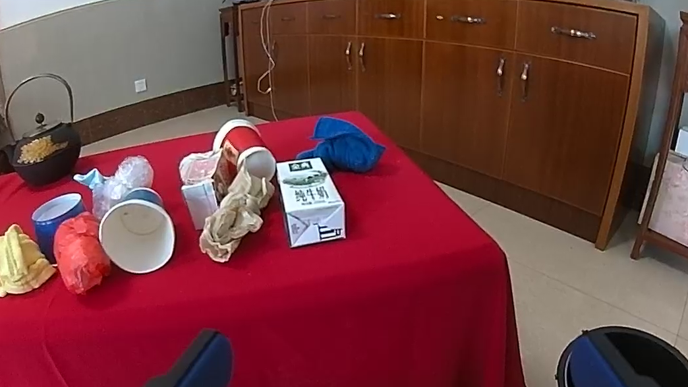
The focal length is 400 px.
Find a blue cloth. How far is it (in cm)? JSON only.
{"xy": [345, 146], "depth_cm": 49.2}
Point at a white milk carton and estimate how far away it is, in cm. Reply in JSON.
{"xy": [312, 209], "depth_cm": 35.0}
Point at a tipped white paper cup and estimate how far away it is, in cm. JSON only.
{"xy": [138, 234], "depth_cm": 30.8}
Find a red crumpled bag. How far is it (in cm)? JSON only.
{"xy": [80, 254], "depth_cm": 26.8}
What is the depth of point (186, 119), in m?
2.53
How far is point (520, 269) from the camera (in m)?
1.09
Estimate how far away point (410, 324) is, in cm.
35.7
